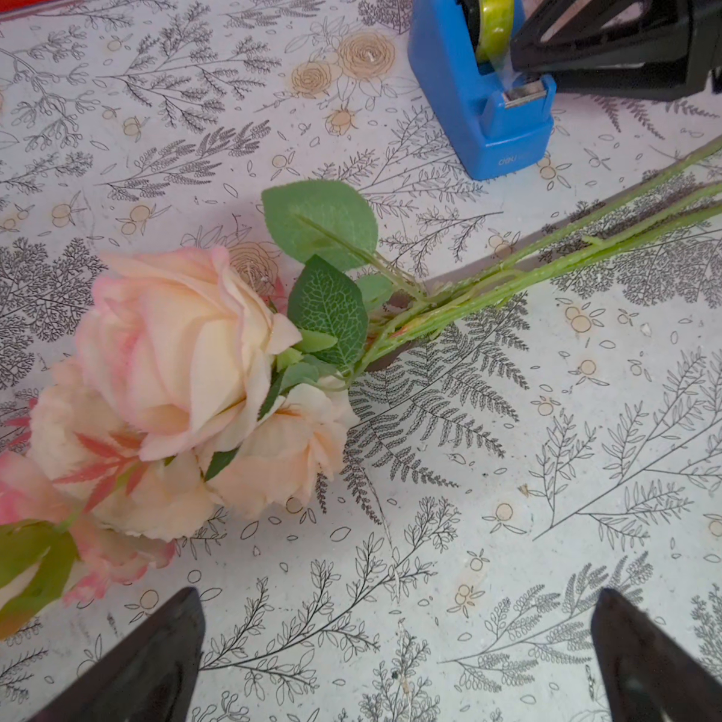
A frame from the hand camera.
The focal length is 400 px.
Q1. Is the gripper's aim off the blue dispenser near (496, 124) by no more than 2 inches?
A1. No.

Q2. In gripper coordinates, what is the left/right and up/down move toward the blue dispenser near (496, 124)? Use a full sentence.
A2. The alignment correction needed for the blue dispenser near (496, 124) in the gripper's frame is 4.9 centimetres to the right and 10.2 centimetres up.

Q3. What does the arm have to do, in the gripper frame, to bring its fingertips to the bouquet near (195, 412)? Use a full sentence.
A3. In the end effector's own frame, reaching the bouquet near (195, 412) takes a move of 6.2 centimetres to the left, 2.5 centimetres up and 4.0 centimetres forward.

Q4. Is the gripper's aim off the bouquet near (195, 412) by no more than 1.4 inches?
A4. No.

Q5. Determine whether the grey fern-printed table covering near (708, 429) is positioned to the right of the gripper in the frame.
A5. Yes.

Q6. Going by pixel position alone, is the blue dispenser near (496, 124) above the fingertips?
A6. Yes.

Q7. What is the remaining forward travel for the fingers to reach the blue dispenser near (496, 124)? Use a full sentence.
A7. The remaining forward travel before the fingers are even with the blue dispenser near (496, 124) is 18.7 centimetres.

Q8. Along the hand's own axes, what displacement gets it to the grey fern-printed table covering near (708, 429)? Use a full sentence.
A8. Measured from the fingertips in the gripper's frame, the grey fern-printed table covering near (708, 429) lies 15.8 centimetres to the right, 3.0 centimetres down and 11.2 centimetres forward.

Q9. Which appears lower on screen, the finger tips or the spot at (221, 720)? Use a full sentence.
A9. In the picture, the spot at (221, 720) appears lower than the finger tips.

